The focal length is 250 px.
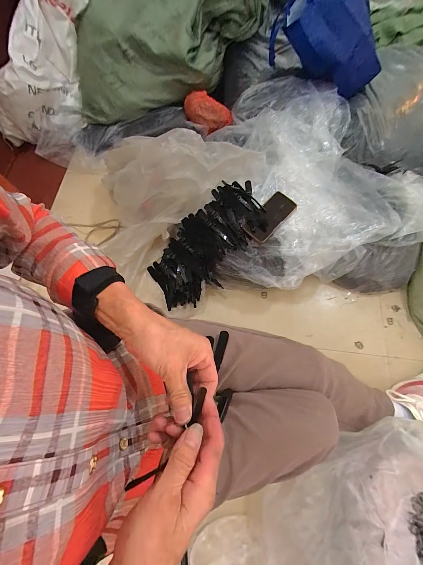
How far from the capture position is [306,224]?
26.93 inches

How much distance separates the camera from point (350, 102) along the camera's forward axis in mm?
903

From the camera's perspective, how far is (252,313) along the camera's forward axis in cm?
80.2

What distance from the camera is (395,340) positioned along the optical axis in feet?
2.48

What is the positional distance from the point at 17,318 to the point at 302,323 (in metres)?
0.75

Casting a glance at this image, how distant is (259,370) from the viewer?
0.41 m

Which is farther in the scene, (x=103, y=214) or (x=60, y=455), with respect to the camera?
(x=103, y=214)

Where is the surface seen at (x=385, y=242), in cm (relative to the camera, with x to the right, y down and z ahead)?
(51.1, -11.8, 72.9)

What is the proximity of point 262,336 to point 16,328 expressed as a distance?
39.5cm

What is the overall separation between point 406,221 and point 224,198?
0.55 meters

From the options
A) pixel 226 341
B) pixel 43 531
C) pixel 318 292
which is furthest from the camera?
pixel 318 292

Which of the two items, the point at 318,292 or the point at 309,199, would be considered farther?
the point at 318,292

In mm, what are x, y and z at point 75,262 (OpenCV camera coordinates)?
(-145, -22, 261)

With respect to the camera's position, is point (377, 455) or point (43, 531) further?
point (377, 455)

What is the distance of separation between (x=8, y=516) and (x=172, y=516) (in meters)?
0.10

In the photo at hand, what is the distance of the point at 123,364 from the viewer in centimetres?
31.1

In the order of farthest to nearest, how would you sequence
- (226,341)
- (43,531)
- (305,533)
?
(305,533) → (226,341) → (43,531)

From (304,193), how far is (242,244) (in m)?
0.24

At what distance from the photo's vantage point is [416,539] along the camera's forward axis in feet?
1.47

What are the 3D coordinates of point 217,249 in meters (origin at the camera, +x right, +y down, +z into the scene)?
(0.016, -0.097, 0.716)

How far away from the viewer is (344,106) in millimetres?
891

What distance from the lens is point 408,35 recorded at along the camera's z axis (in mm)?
1232

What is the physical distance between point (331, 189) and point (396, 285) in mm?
366
